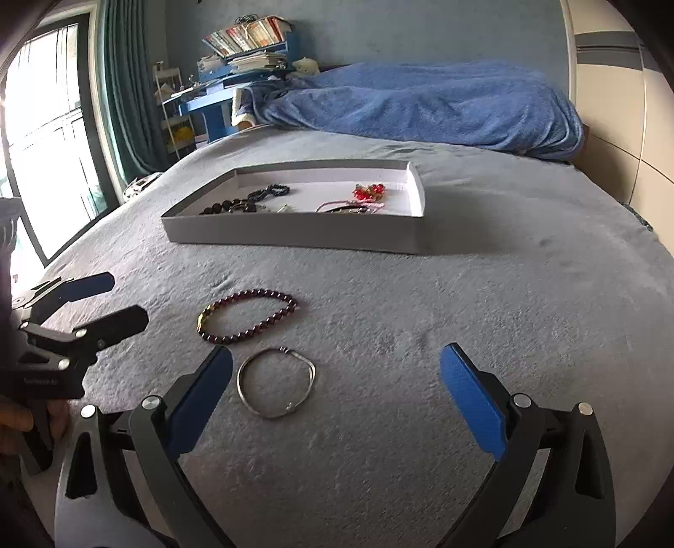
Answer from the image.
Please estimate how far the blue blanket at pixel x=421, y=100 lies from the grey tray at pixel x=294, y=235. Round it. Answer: approx. 32 inches
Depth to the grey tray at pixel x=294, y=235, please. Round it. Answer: approx. 9 inches
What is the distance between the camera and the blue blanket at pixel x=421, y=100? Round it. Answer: approx. 28 inches
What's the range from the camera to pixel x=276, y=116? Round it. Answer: approx. 34 inches
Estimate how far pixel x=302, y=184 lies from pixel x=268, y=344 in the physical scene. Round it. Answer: approx. 11 inches
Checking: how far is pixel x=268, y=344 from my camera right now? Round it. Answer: approx. 6 inches
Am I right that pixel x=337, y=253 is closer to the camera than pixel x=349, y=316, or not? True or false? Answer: false
